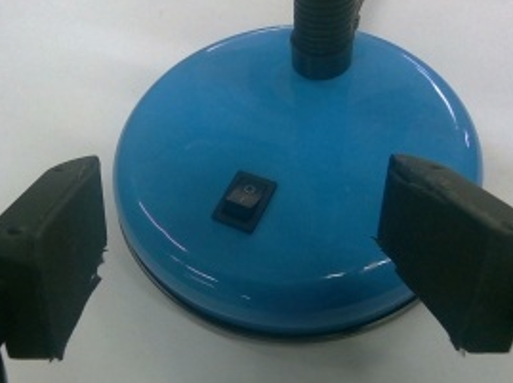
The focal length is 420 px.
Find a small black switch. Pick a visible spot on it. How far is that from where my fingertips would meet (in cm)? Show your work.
Where the fingertips would meet: pixel (245, 210), depth ≈ 11.2 cm
Small black switch: pixel (250, 189), depth ≈ 14.2 cm
Forward = object depth - fingertip depth = 14.2 - 11.2 = 3.0 cm
Right of the fingertips ≈ 0.4 cm
Down from the fingertips ≈ -0.5 cm
Distance = sqrt(forward^2 + right^2 + down^2) = sqrt(3.0^2 + 0.4^2 + (-0.5)^2) = 3.1 cm
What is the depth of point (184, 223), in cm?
14.2
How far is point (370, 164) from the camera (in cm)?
14.3
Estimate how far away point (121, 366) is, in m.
0.143
